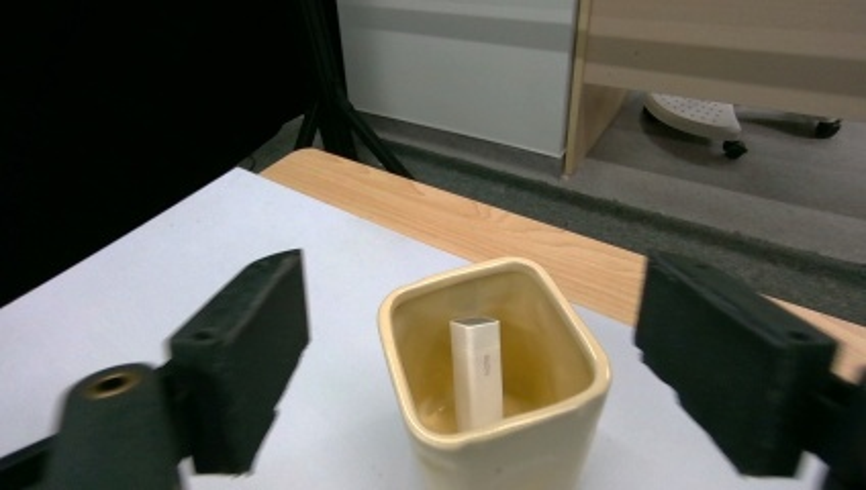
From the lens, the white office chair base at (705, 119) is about 1462 millimeters away.
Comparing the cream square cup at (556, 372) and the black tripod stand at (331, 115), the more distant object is the black tripod stand.
